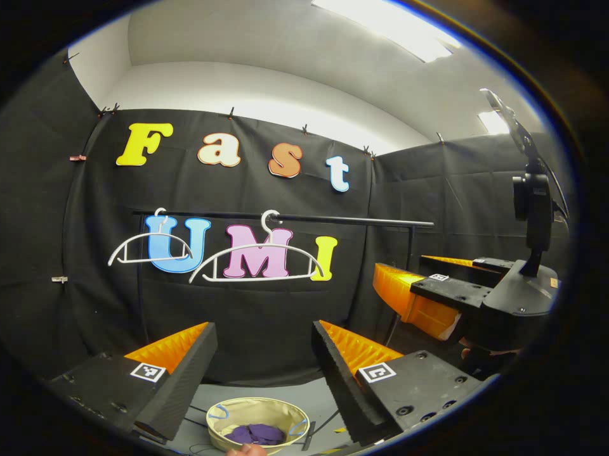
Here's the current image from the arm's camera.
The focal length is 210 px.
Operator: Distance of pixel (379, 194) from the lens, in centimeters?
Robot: 135.1 centimeters
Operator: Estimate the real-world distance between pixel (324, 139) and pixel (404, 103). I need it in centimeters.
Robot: 168.1 centimeters
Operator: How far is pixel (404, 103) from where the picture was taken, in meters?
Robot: 1.857 meters
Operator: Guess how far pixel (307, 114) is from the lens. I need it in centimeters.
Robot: 154.8 centimeters
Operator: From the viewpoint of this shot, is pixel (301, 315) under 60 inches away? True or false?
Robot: true
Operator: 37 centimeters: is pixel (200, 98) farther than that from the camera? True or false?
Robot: true
